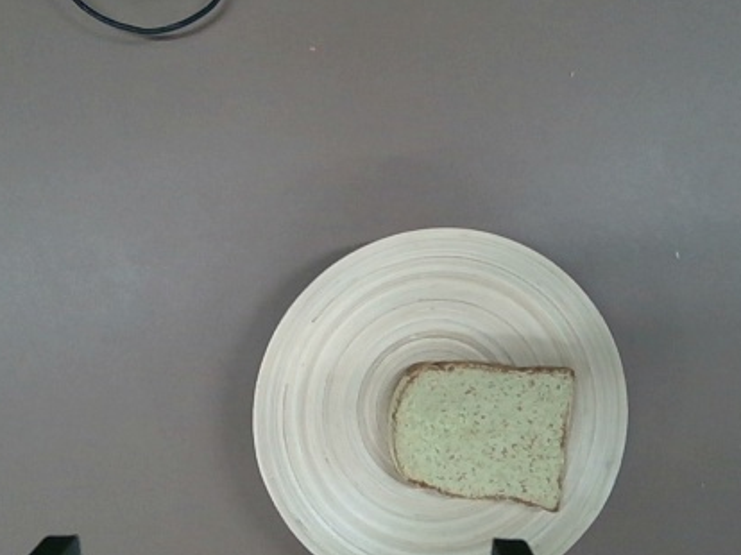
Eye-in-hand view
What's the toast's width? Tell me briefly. 14.2cm
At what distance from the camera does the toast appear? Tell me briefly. Its depth is about 56.1cm.
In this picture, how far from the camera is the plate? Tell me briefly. Roughly 56.7cm from the viewpoint.
